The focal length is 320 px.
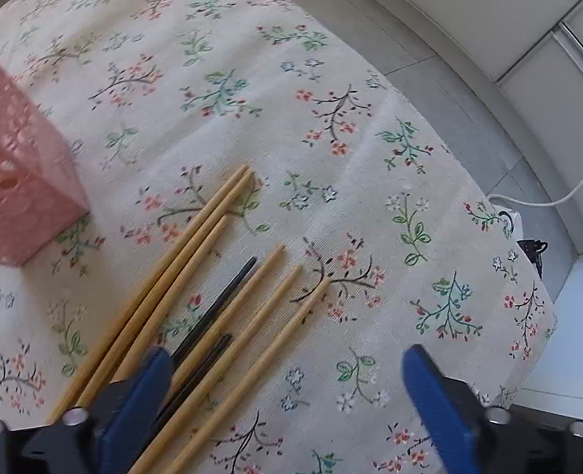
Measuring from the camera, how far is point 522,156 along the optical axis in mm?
574

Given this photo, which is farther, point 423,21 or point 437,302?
point 423,21

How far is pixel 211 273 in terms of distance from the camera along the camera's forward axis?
17.0 cm

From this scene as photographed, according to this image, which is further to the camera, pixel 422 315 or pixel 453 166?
pixel 453 166

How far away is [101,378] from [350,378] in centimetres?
13.9

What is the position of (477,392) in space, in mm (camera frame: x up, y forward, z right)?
(-99, 170, 123)

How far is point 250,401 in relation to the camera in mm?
156

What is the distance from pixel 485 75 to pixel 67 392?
2.460 feet

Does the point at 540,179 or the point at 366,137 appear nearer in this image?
the point at 366,137

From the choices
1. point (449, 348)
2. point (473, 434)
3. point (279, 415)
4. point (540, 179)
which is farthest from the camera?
point (540, 179)

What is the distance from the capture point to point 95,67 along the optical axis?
193 millimetres

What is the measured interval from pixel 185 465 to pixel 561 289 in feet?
2.439

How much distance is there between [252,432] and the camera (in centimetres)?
15.1

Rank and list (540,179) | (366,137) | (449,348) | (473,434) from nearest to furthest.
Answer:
(473,434), (449,348), (366,137), (540,179)

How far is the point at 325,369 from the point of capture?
0.166m

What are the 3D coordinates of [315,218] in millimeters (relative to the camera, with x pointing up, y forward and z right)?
(11, 185, 13)

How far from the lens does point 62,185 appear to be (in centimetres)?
14.0

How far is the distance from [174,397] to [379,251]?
5.61 inches

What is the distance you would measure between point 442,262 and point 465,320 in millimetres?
41

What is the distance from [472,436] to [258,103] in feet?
0.670

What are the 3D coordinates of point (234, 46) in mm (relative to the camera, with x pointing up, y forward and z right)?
(142, 208, -42)

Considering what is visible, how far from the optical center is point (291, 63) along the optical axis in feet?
0.694

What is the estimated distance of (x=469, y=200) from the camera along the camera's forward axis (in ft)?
0.669
